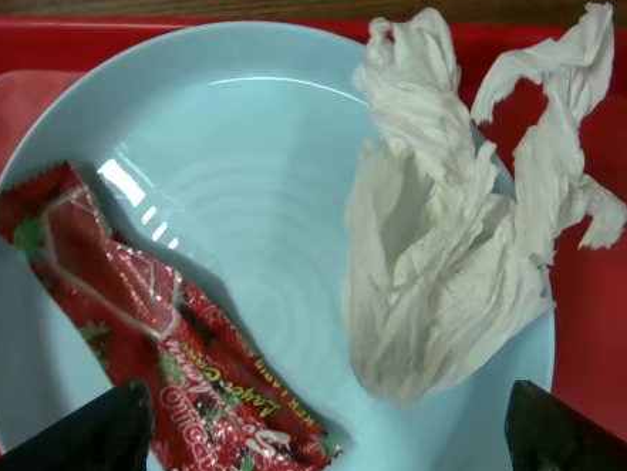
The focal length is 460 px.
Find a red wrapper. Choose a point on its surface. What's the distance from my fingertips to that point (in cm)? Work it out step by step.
Where the fingertips would meet: pixel (327, 401), depth ~ 9.5 cm
Red wrapper: pixel (239, 438), depth ~ 14.8 cm
Ahead = object depth - fingertip depth = 14.8 - 9.5 = 5.3 cm
Right of the fingertips ~ -2.8 cm
Down from the fingertips ~ 3.2 cm
Total distance = sqrt(ahead**2 + right**2 + down**2) = sqrt(5.3**2 + (-2.8)**2 + 3.2**2) = 6.8 cm
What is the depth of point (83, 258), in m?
0.15
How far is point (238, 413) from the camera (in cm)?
14.7
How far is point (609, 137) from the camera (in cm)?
13.9
